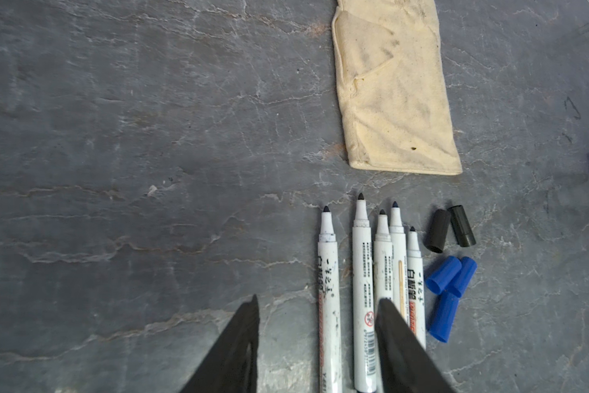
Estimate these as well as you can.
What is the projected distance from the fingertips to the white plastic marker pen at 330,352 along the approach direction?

37 millimeters along the approach axis.

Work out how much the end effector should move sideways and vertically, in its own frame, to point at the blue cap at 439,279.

It's 106 millimeters right and 84 millimeters down in the gripper's frame.

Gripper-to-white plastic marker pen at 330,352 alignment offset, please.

Go 13 millimeters right and 83 millimeters down.

